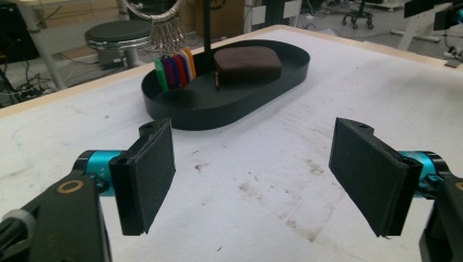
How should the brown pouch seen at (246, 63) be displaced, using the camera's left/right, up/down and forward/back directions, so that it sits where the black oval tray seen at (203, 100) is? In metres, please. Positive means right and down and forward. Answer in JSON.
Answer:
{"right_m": -0.063, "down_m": 0.064, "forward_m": -0.038}
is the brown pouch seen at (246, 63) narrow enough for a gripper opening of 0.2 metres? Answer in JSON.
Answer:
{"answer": true}
